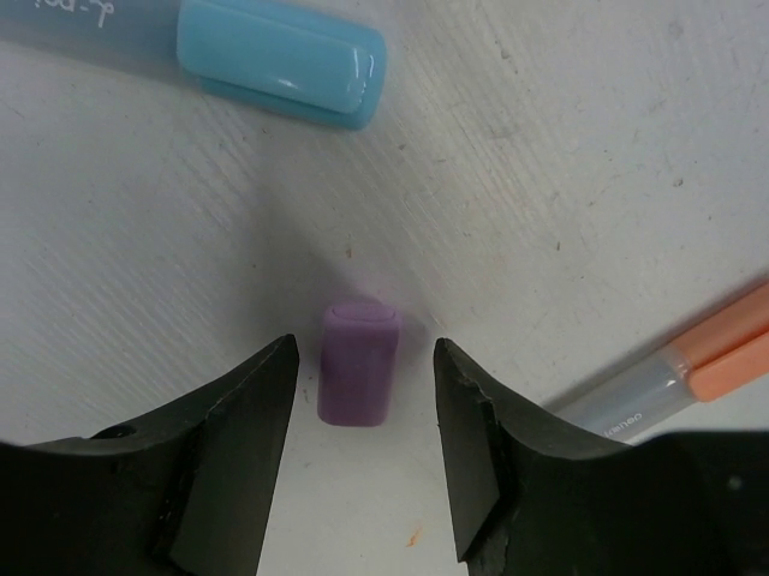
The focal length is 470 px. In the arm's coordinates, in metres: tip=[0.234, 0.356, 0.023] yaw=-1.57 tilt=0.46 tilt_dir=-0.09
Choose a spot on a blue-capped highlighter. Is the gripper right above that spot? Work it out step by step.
Blue-capped highlighter: pixel (286, 59)
Going straight down, the gripper lands at: (364, 347)
Offset right in the image: about -0.017 m
Offset up in the image: about 0.081 m
Image right, in the arm's axes = (cos(yaw), sin(yaw)) = (cos(-1.57), sin(-1.57)) = (0.001, -1.000)
Image up, in the arm's axes = (-sin(yaw), cos(yaw)) = (1.000, 0.001)
Move = offset right * image right + offset up * image up = -0.017 * (0.001, -1.000) + 0.081 * (1.000, 0.001) = (0.081, 0.017) m
New position = tip + move = (0.234, 0.356) + (0.081, 0.017) = (0.315, 0.373) m
Length of the move = sqrt(0.081^2 + 0.017^2) = 0.083 m
Lined up (within 0.02 m)? 0.083 >= 0.02, so no
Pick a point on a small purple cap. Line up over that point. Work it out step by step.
Small purple cap: pixel (362, 333)
Going straight down, the gripper lands at: (364, 347)
Offset right in the image: about -0.001 m
Offset up in the image: about 0.009 m
Image right, in the arm's axes = (cos(yaw), sin(yaw)) = (cos(-1.57), sin(-1.57)) = (0.001, -1.000)
Image up, in the arm's axes = (-sin(yaw), cos(yaw)) = (1.000, 0.001)
Move = offset right * image right + offset up * image up = -0.001 * (0.001, -1.000) + 0.009 * (1.000, 0.001) = (0.009, 0.001) m
New position = tip + move = (0.234, 0.356) + (0.009, 0.001) = (0.243, 0.357) m
Length of the move = sqrt(0.009^2 + 0.001^2) = 0.009 m
Lined up before moving (within 0.02 m)? 0.009 < 0.02, so yes
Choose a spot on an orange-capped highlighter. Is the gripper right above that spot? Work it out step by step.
Orange-capped highlighter: pixel (719, 357)
Going straight down, the gripper lands at: (364, 347)
Offset right in the image: about 0.112 m
Offset up in the image: about -0.002 m
Image right, in the arm's axes = (cos(yaw), sin(yaw)) = (cos(-1.57), sin(-1.57)) = (0.001, -1.000)
Image up, in the arm's axes = (-sin(yaw), cos(yaw)) = (1.000, 0.001)
Move = offset right * image right + offset up * image up = 0.112 * (0.001, -1.000) + (-0.002) * (1.000, 0.001) = (-0.002, -0.112) m
New position = tip + move = (0.234, 0.356) + (-0.002, -0.112) = (0.232, 0.244) m
Length of the move = sqrt((-0.002)^2 + (-0.112)^2) = 0.112 m
Lined up (within 0.02 m)? 0.112 >= 0.02, so no
